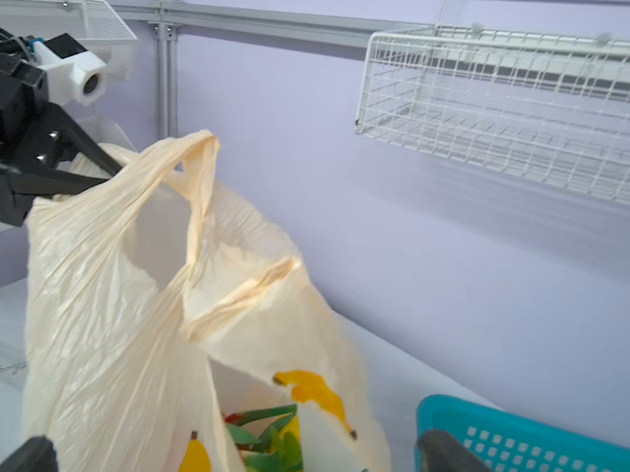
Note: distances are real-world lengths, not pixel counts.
Report the point-to-point distance between point <595, 129> and point <286, 50>.
The straight-line distance between point <595, 129> and point <286, 50> is 37.9 cm.
From the camera, how far is point <326, 248>?
From the lens, point <326, 248> is about 64.8 cm away.
How far is point <595, 129> from where the picture was taken?
The camera sees point <595, 129> at a depth of 43.2 cm.
In this picture, how far from the camera is point <286, 50>?
The camera depth at point <286, 50> is 58.0 cm.
How far from the camera would you say point <547, 252> is?
By my estimate, point <547, 252> is 49.4 cm from the camera.
From the camera, how far is point <547, 308>?
The range from the camera to point <547, 308> is 51.2 cm.
What's the depth of point <27, 139> in this frame?
Seen from the camera, point <27, 139> lies at a depth of 22.0 cm.
